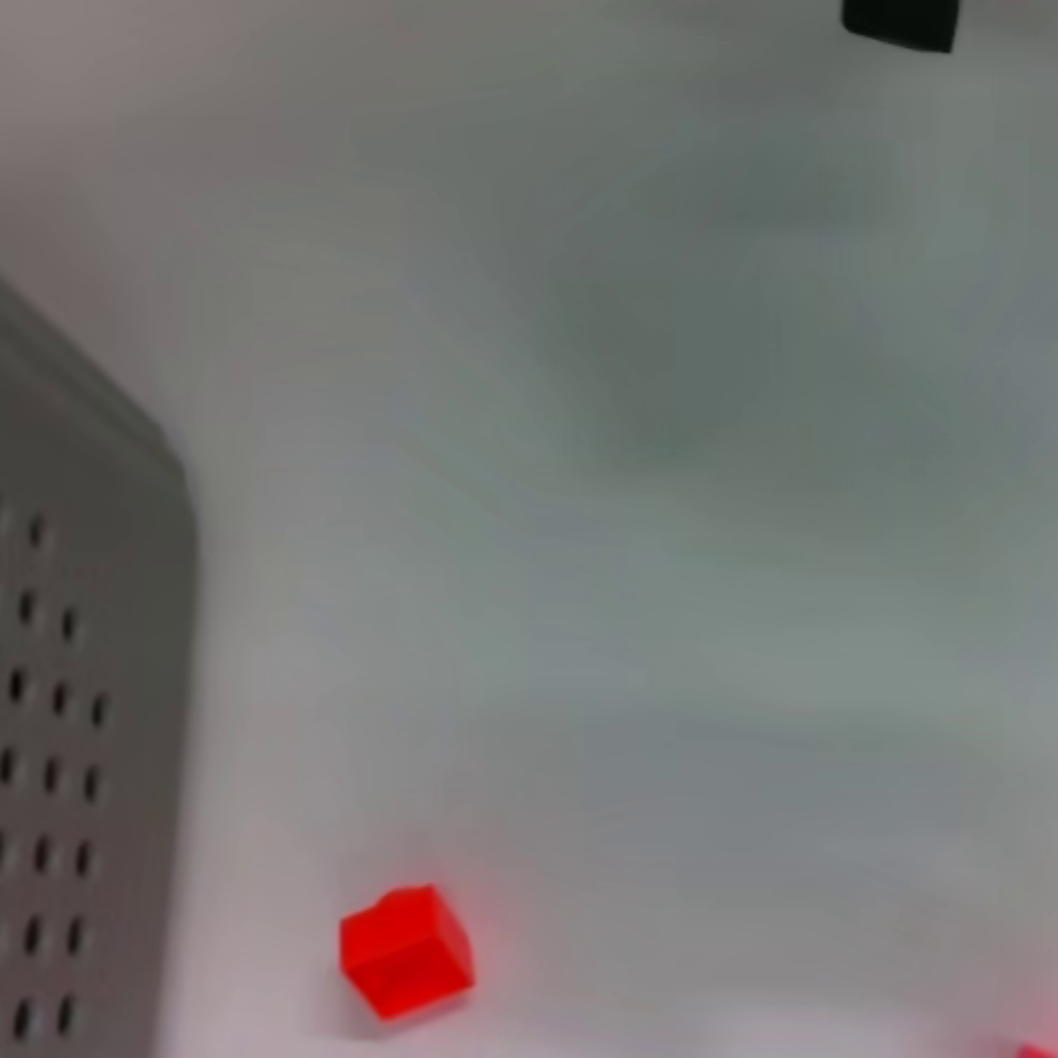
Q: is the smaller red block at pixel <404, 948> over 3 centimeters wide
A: No.
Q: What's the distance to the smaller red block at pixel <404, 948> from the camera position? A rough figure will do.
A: That's 20 centimeters.
